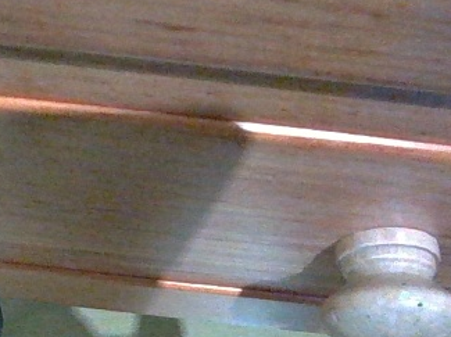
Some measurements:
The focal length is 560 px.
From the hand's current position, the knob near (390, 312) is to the right.
